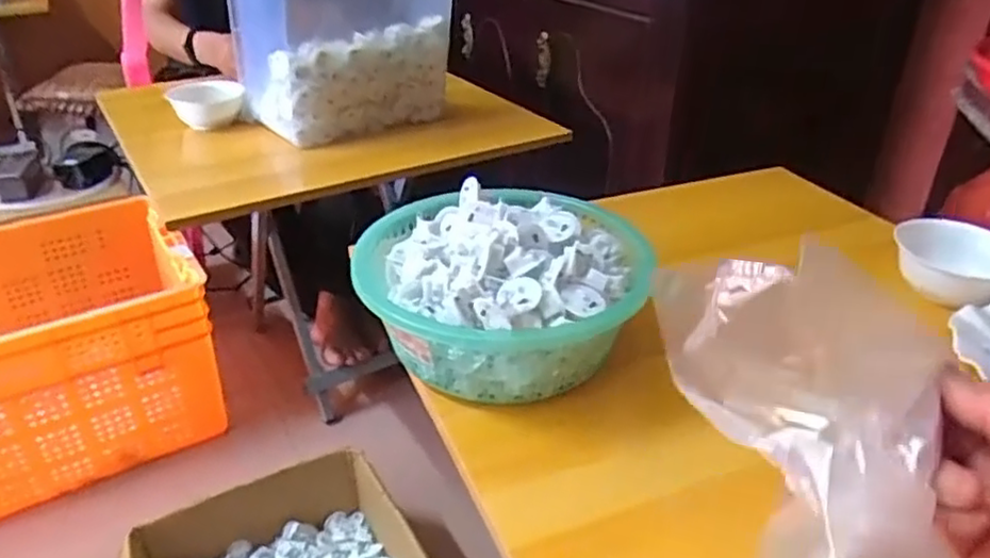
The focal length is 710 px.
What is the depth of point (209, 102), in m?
1.105
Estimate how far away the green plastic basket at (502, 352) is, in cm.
59.7
